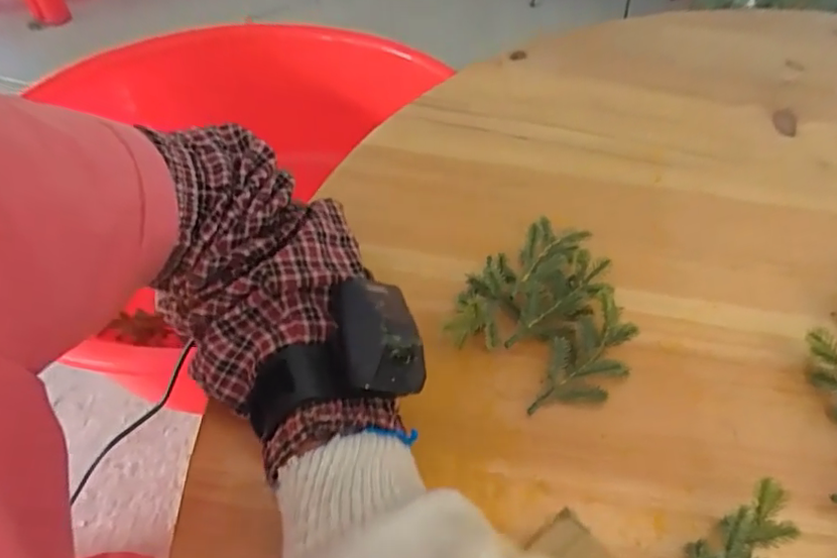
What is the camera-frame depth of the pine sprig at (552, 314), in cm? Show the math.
Opposite edges: (490, 255), (620, 378)
Actual span parallel to the image plane ≈ 11.0 cm
Apparent span = √((620 − 490)² + (378 − 255)²) = 179 px
Focal length ≈ 580 px
Depth = focal length × actual span / apparent span = 580 × 11.0 / 179 = 35.6 cm
